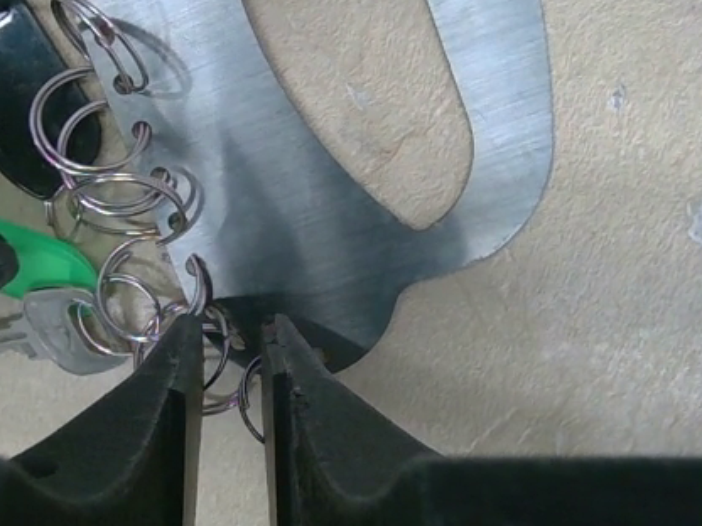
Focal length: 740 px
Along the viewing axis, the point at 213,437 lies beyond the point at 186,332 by 4 centimeters.
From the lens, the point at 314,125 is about 14 centimeters away.
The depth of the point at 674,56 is 14 centimeters.
